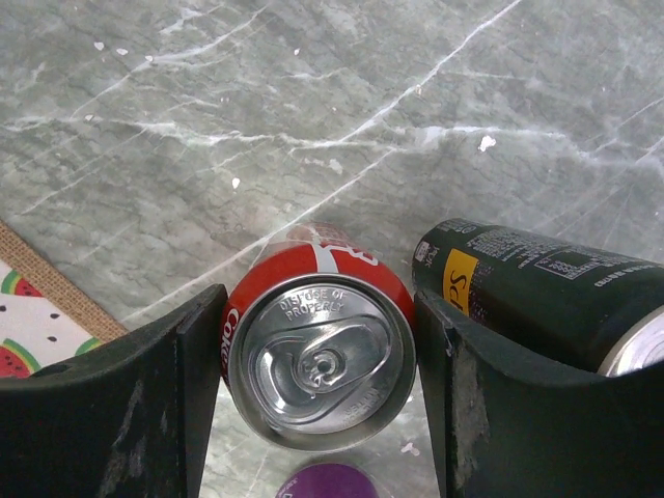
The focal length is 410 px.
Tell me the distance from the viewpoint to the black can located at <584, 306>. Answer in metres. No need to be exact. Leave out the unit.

0.10

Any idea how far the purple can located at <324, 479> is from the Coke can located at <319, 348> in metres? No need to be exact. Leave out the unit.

0.15

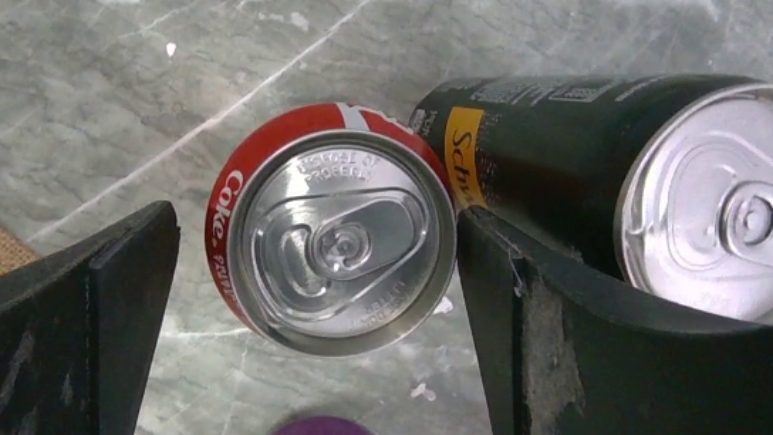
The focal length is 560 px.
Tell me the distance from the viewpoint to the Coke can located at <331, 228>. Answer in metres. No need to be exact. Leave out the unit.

0.13

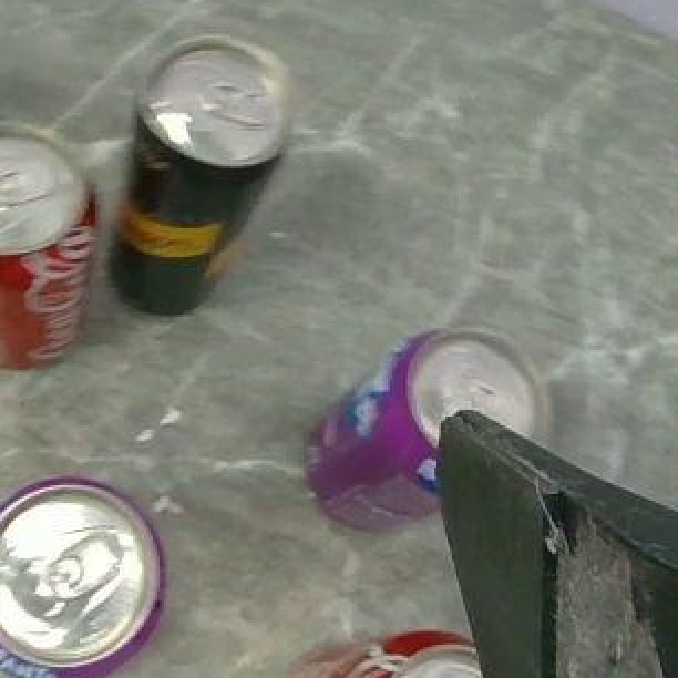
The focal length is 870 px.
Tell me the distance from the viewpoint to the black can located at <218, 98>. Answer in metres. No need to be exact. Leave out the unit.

0.30

